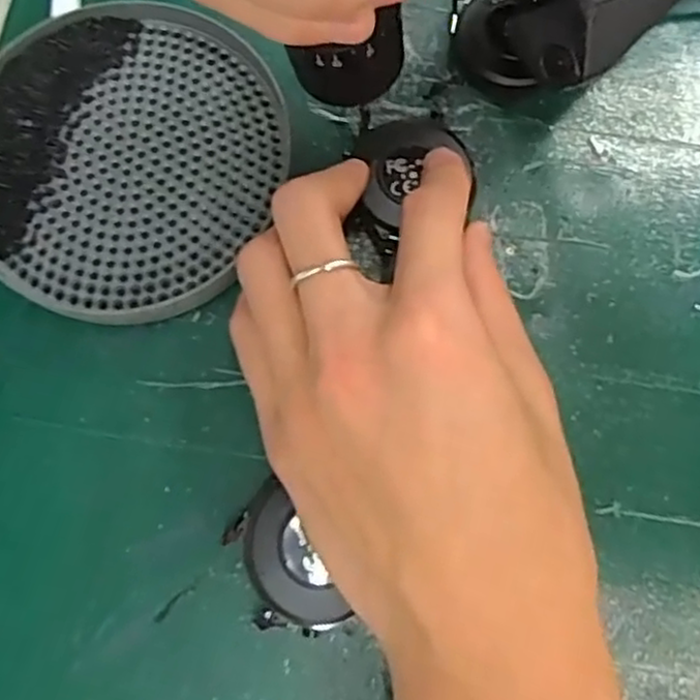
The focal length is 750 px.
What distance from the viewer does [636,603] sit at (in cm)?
24.5

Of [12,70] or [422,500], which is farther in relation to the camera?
[12,70]

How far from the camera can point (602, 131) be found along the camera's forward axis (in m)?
0.27

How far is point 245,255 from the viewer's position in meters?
0.21

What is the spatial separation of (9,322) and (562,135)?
0.21 meters

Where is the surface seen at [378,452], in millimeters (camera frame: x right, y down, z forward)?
(7, 23, 191)

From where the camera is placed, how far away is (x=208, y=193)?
0.26 m

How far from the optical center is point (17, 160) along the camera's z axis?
0.25 m

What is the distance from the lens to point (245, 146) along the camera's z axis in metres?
0.26

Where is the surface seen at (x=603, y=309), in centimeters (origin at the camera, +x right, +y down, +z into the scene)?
(8.7, -1.6, 26.0)

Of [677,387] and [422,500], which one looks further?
[677,387]

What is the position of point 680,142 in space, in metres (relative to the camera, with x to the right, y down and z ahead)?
(0.123, -0.079, 0.274)

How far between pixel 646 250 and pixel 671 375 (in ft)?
0.14

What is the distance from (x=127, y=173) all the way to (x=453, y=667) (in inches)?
7.13

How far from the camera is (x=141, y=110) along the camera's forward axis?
0.844 feet

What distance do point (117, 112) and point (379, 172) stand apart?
0.10 metres

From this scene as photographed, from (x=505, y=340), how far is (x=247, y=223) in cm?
9.6

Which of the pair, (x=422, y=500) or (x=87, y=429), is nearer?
(x=422, y=500)

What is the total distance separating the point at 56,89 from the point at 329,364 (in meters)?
0.15

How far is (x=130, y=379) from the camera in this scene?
251 millimetres

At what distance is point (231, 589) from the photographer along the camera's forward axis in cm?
24.3
